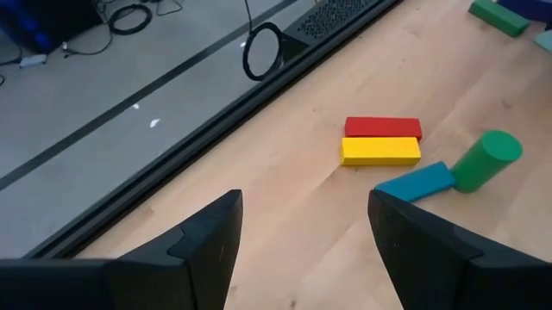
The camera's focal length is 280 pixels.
| the green cylinder width across (inches) | 1 |
| the red bar seen at (383, 127)/the green cylinder farther from lens | red bar |
